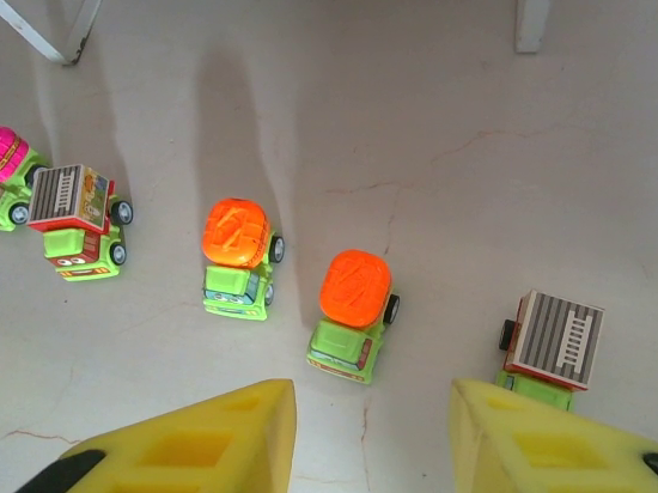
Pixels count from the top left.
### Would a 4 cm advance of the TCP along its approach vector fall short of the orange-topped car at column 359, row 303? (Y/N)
Y

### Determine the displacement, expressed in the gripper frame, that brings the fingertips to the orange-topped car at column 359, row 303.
In gripper coordinates, the offset from the fingertips to the orange-topped car at column 359, row 303 is 0.5 cm to the left, 3.2 cm down and 8.1 cm forward.

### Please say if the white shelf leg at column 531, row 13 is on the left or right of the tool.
Measured against the claw, the white shelf leg at column 531, row 13 lies right.

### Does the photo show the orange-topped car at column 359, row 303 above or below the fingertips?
In the photo, the orange-topped car at column 359, row 303 is above the fingertips.

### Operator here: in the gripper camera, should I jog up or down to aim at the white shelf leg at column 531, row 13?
To face the white shelf leg at column 531, row 13 head-on, the arm should shift in its camera frame up.

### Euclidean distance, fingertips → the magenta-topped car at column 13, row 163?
The Euclidean distance from the gripper fingertips to the magenta-topped car at column 13, row 163 is 25.6 cm.

